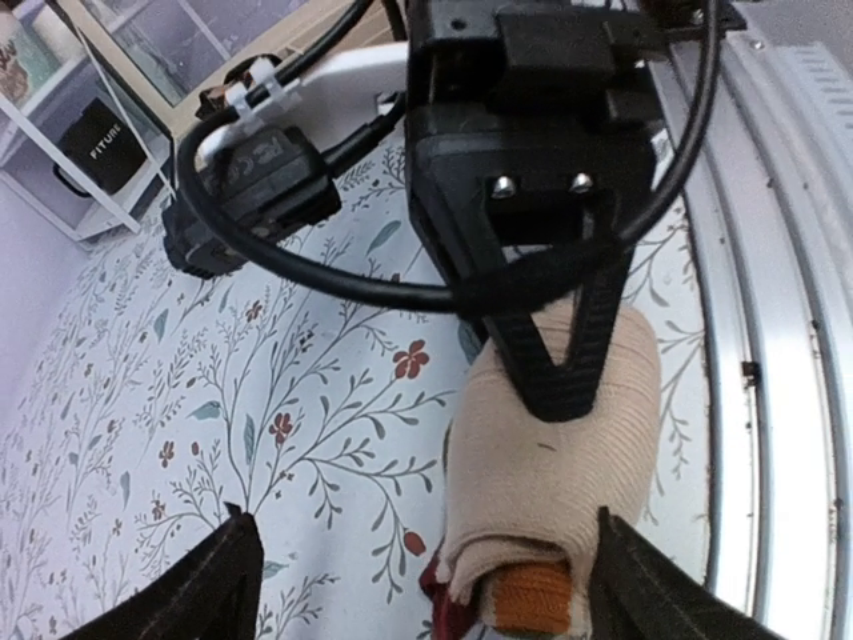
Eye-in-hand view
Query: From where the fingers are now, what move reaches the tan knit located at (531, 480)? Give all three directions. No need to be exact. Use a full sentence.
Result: Expressed in the hand's own frame, the displacement to the tan knit located at (531, 480) is 1 inch to the right, 1 inch up and 0 inches forward.
